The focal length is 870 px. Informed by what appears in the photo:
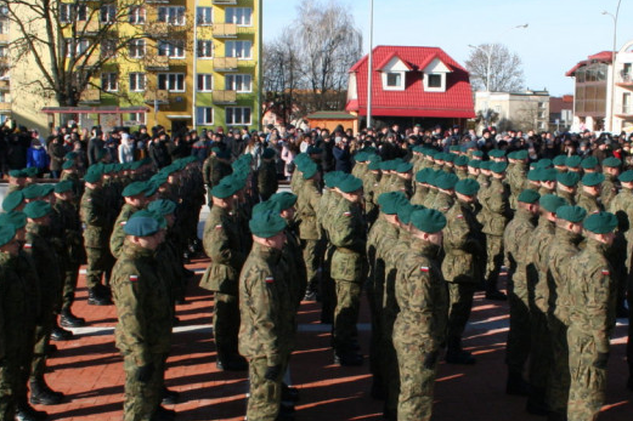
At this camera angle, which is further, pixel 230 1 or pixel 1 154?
pixel 230 1

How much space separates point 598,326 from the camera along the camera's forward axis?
19.9 feet

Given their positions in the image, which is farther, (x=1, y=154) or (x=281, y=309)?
(x=1, y=154)

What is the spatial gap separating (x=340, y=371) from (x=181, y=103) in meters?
62.0

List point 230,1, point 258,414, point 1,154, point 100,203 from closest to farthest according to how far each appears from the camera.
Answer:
1. point 258,414
2. point 100,203
3. point 1,154
4. point 230,1

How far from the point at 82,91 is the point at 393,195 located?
45.0m

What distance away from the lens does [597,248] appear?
20.7ft

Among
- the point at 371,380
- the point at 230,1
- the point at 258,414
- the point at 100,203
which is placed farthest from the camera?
the point at 230,1

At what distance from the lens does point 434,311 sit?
6.16 m

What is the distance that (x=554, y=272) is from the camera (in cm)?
670

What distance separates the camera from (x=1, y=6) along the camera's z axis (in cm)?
4633

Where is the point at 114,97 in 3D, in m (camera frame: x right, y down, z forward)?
(-13.28, -7.46, 60.52)

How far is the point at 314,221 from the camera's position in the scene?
1111 cm

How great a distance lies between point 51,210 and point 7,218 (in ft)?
2.85

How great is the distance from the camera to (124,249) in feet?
21.2

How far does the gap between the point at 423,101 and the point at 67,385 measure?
154 ft

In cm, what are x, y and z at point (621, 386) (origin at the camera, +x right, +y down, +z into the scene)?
(302, 174, 822)

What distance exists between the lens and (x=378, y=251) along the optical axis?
310 inches

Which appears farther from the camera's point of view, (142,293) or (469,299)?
(469,299)

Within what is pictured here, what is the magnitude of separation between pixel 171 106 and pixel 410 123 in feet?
73.1

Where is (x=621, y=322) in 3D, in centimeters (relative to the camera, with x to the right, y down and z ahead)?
(403, 147, 1104)

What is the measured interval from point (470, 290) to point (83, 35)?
44.1 metres

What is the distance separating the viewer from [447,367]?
9.02 m
